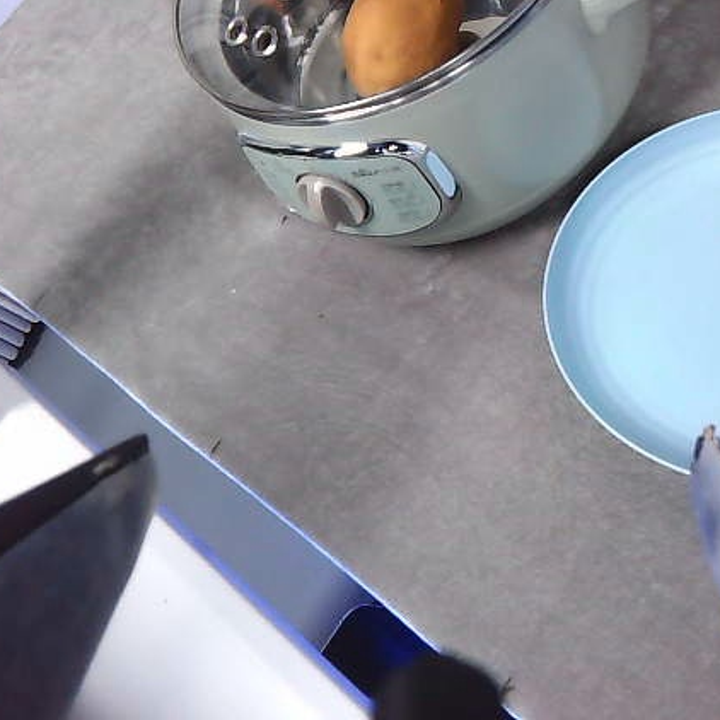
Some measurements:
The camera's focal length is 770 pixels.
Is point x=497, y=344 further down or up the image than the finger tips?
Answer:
Up
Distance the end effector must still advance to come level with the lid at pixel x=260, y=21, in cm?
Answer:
37.9
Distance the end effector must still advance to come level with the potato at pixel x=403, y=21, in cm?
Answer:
32.8
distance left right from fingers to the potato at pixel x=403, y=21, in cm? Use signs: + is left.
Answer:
1.1
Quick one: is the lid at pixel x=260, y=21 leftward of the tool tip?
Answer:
Yes
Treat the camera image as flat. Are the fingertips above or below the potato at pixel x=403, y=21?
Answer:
Below
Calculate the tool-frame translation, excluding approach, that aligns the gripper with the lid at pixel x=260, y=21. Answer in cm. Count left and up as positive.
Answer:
9.9, 6.5
